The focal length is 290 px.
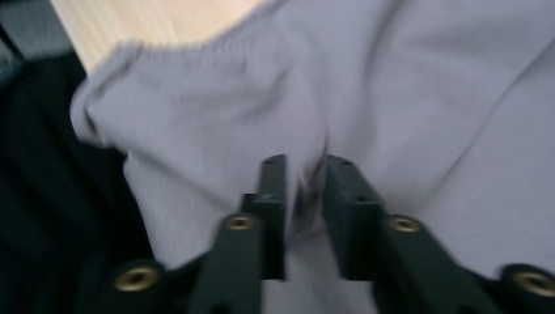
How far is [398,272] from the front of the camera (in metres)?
0.06

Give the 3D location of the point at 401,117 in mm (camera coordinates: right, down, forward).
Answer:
(74, -24, 169)

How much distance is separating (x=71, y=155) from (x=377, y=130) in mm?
270

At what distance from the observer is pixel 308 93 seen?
0.582 feet

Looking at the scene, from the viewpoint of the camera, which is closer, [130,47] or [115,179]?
[130,47]

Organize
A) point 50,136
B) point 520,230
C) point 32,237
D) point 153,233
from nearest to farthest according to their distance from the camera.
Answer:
point 520,230 < point 153,233 < point 32,237 < point 50,136

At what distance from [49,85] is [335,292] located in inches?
12.41

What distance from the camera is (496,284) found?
6.1 cm

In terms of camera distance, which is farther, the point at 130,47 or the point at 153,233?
the point at 130,47

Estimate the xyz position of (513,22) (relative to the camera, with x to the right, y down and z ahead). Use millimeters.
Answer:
(152, -86, 182)

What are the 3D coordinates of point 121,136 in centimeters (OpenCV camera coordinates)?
(-9.5, -1.2, 17.3)

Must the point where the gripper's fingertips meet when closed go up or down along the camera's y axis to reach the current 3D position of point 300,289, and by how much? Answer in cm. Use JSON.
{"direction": "down", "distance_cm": 4.9}

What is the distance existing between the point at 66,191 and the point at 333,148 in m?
0.24

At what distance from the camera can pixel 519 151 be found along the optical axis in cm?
15.6

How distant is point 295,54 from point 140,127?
4.29 inches

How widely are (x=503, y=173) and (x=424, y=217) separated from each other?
51mm

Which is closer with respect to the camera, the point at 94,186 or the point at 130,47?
the point at 130,47

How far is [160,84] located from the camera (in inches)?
7.35

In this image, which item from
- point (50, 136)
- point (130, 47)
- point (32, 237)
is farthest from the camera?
point (50, 136)

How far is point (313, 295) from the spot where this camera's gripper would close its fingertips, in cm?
5.2

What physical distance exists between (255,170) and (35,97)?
0.25m

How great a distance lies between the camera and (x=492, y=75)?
176mm

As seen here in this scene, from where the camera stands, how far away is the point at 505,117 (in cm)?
16.6

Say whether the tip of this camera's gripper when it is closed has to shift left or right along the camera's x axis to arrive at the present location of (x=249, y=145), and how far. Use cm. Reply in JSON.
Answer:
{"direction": "left", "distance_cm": 2.5}

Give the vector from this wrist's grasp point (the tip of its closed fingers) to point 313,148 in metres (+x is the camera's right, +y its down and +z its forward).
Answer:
(0.012, -0.011, 0.049)

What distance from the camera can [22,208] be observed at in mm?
230

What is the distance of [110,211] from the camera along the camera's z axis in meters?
0.28
